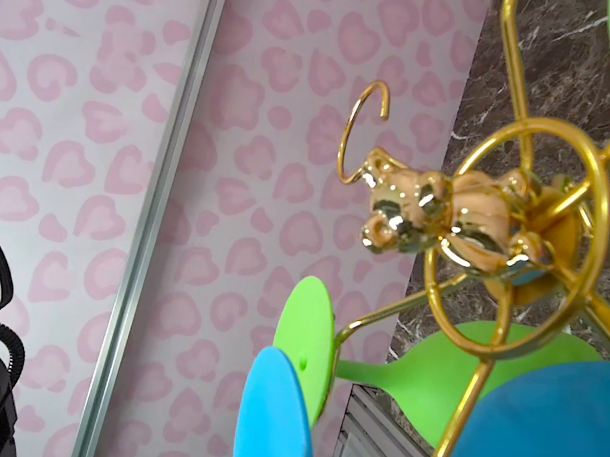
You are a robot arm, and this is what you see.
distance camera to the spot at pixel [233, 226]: 67.8 centimetres
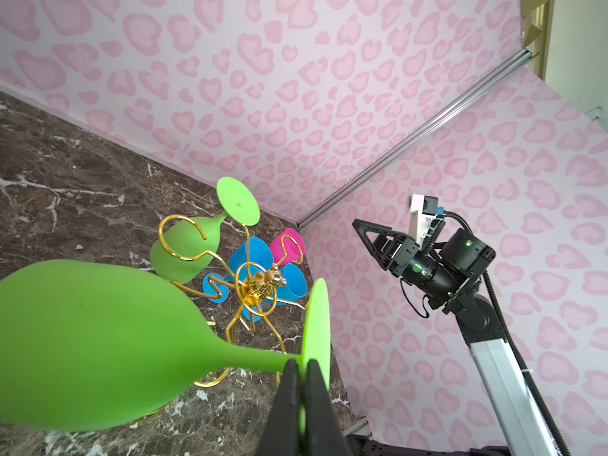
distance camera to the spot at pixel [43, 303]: 11.8 centimetres
